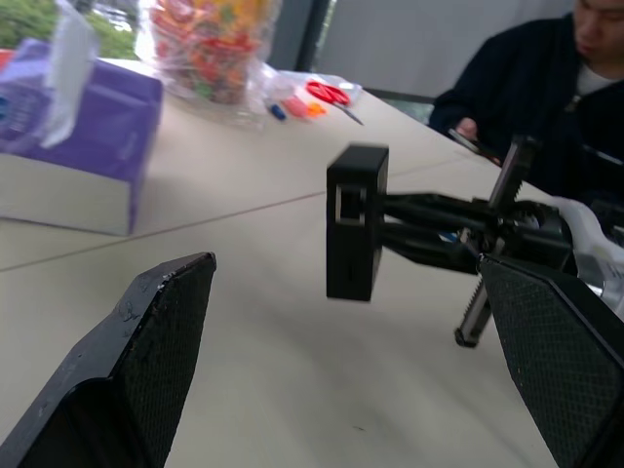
Estimate the camera's range to the spot at pixel column 490, row 105. I need it in cm.
Answer: 90.2 centimeters
Tell me how far into the scene the spot at pixel column 91, row 195 sits, measured from the camera. I need it in cm.
Answer: 21.9 centimeters
The spot at pixel column 553, row 126 is how far from the camera (cm)?
Answer: 86.4 centimeters
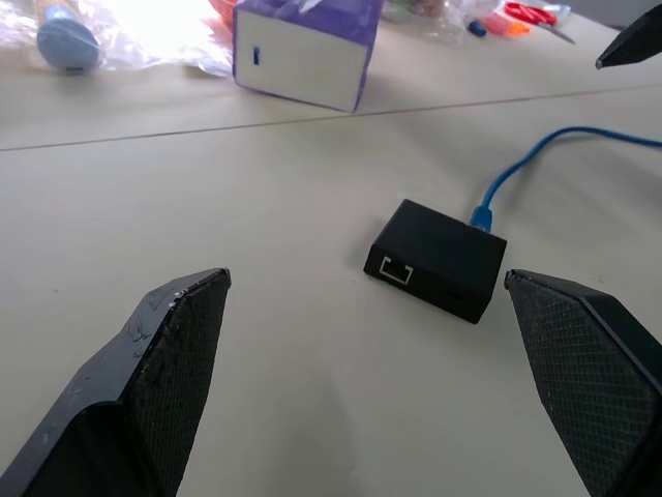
Estimate the camera's range to the spot at pixel column 602, row 300. I need it in cm.
Answer: 7.3 centimeters
Tell me how far into the scene the spot at pixel column 39, row 27 sits, measured from the camera. I need it in cm.
Answer: 23.6 centimeters
The spot at pixel column 76, row 145 is how far from the camera (cm)?
Answer: 20.7 centimeters
